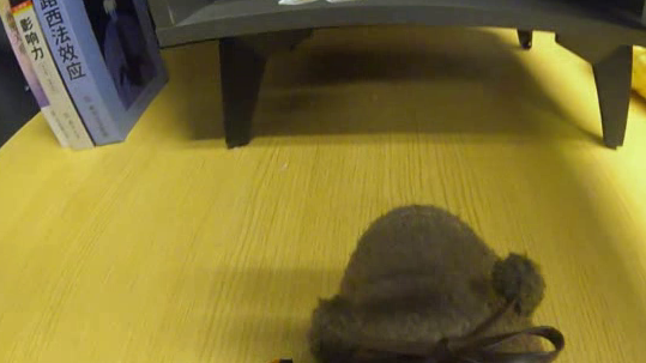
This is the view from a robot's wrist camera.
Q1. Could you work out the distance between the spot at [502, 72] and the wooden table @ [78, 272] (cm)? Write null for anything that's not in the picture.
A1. 44.4 centimeters

